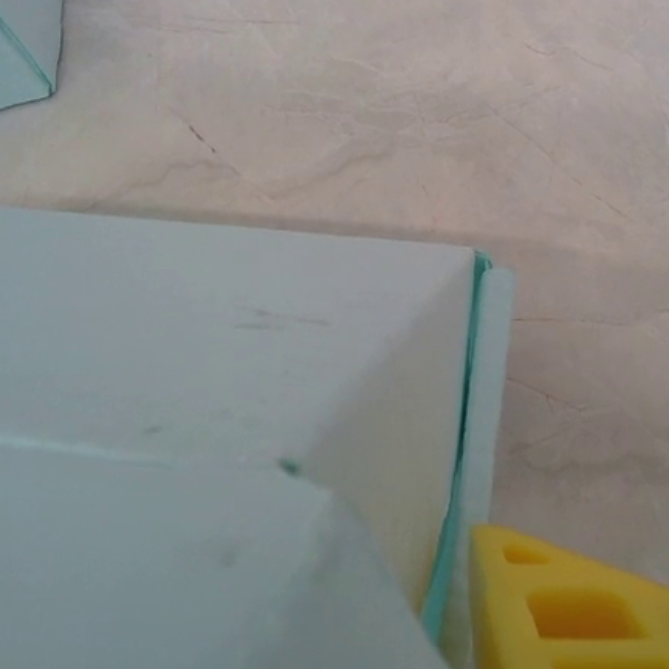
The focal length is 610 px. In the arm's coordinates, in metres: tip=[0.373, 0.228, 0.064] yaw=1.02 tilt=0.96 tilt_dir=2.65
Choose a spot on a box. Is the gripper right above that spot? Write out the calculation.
Box: at (0, 0)
Where the gripper would land: (451, 589)
Gap right in the image ≈ -0.144 m
Gap up in the image ≈ 0.178 m
Image right, in the arm's axes = (cos(yaw), sin(yaw)) = (cos(1.02), sin(1.02)) = (0.523, 0.852)
Image up, in the arm's axes = (-sin(yaw), cos(yaw)) = (-0.852, 0.523)
Move = gap right × image right + gap up × image up = -0.144 × (0.523, 0.852) + 0.178 × (-0.852, 0.523) = (-0.227, -0.030) m
Goal = tip + move = (0.373, 0.228) + (-0.227, -0.030) = (0.146, 0.198) m
Distance to move = √((-0.227)² + (-0.030)²) = 0.229 m
Lined up (within 0.02 m)? 0.229 ≥ 0.02, so no
